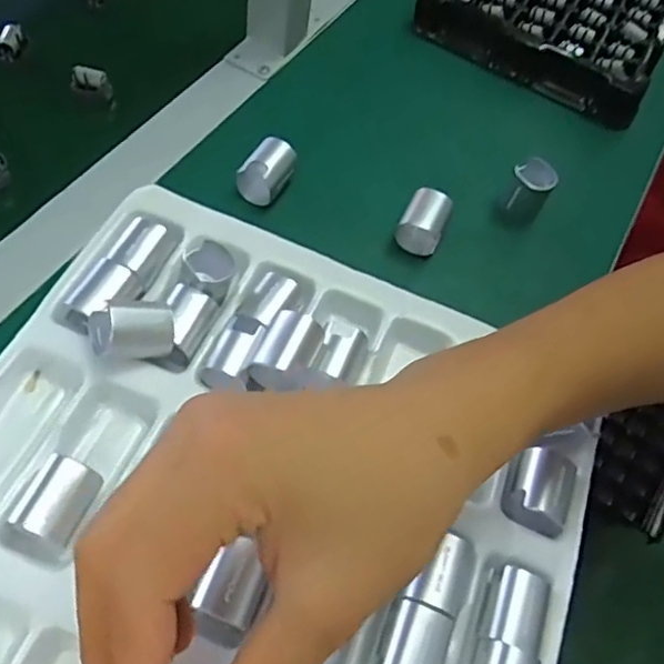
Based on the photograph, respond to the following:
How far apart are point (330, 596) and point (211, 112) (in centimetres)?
39.2

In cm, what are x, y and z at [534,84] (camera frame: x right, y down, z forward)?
(17.4, -21.3, 55.9)

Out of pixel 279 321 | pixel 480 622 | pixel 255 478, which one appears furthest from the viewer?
pixel 279 321

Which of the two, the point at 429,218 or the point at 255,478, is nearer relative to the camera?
the point at 255,478

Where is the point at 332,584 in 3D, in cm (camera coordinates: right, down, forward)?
(0.0, 7.5, 19.8)

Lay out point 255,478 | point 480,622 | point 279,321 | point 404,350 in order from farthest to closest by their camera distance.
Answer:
point 404,350 → point 279,321 → point 480,622 → point 255,478

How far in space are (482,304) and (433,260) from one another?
1.75 inches

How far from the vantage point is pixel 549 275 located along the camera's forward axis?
465 mm

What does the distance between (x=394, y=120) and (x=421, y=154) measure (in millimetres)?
35

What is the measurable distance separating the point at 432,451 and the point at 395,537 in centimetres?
2.9

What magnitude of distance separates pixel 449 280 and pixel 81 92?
0.989 ft

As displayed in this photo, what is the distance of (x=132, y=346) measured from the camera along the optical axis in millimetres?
343

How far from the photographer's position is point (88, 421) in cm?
35.0

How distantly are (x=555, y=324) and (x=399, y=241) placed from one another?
19.3cm

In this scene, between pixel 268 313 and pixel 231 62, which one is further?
pixel 231 62

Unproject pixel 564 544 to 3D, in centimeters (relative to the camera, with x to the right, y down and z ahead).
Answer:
(12.1, 11.0, 34.5)

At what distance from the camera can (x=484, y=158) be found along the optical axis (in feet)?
1.67

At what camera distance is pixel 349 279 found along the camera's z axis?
404mm

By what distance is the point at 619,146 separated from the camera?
0.55 m

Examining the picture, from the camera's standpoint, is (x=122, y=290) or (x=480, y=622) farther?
(x=122, y=290)

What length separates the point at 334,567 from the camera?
0.20 meters

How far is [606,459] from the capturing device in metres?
0.94

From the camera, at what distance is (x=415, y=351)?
16.06 inches
